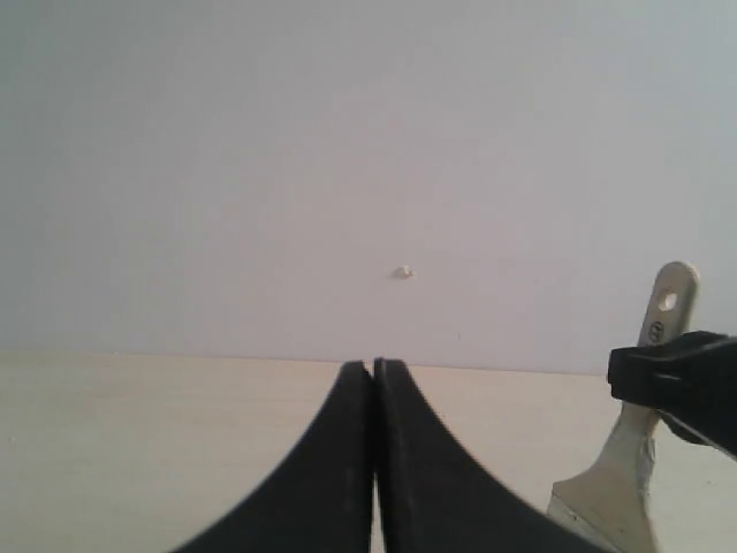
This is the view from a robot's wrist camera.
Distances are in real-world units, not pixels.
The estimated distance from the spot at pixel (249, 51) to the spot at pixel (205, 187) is 151 mm.
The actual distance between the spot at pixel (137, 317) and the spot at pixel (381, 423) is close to 633 mm.
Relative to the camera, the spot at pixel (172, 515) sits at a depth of 438 mm.
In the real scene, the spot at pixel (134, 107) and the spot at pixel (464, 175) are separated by 360 mm, point to point.
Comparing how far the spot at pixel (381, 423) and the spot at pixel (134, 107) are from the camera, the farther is the spot at pixel (134, 107).
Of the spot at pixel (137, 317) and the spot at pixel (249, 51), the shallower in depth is the spot at pixel (249, 51).
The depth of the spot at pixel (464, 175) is 645 mm.
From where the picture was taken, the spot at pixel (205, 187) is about 620 mm away.
